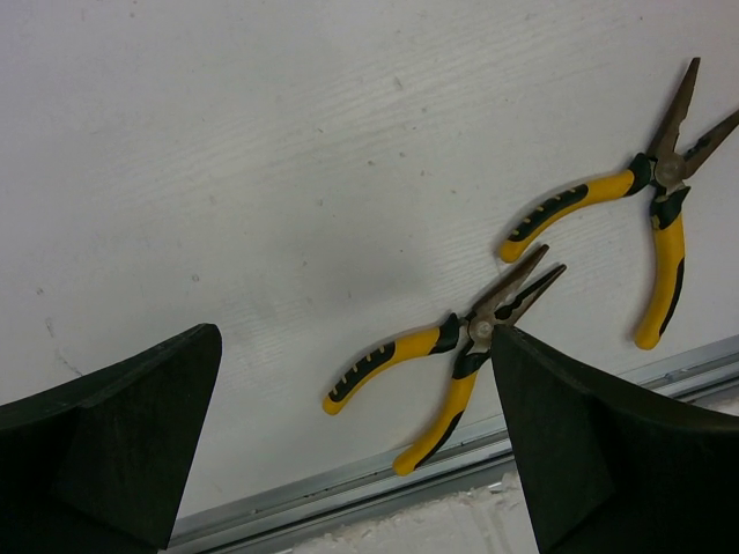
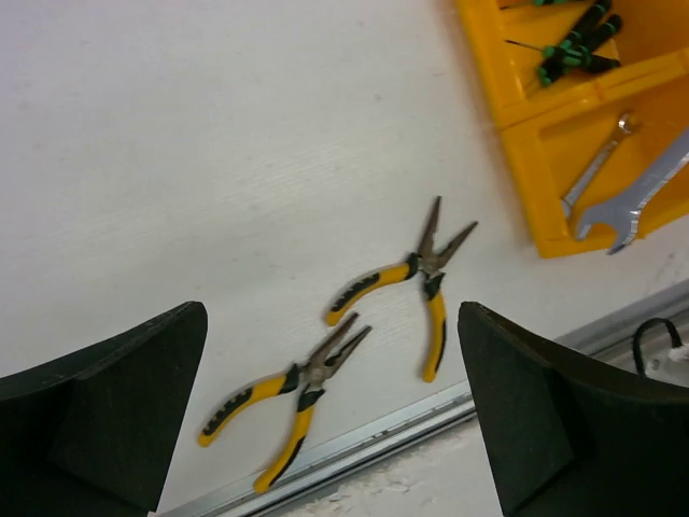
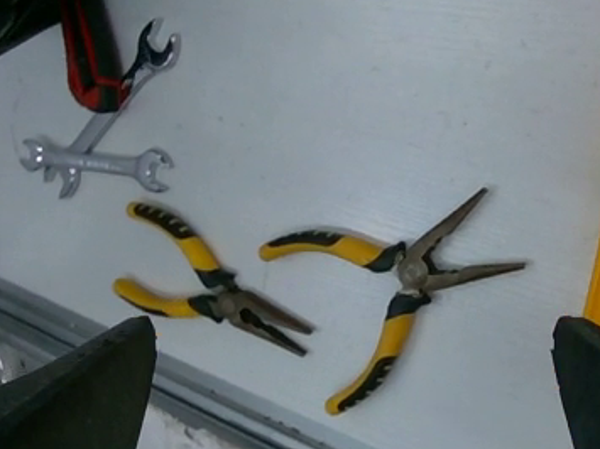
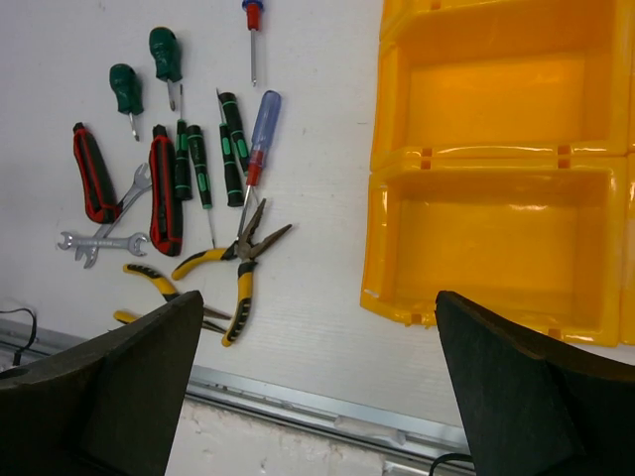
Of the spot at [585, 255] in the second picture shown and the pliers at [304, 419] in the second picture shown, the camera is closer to the pliers at [304, 419] in the second picture shown.
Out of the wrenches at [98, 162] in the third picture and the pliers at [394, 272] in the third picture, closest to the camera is the pliers.
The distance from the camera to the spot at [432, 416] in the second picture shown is 15 inches.
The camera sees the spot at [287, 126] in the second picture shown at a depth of 14 inches.
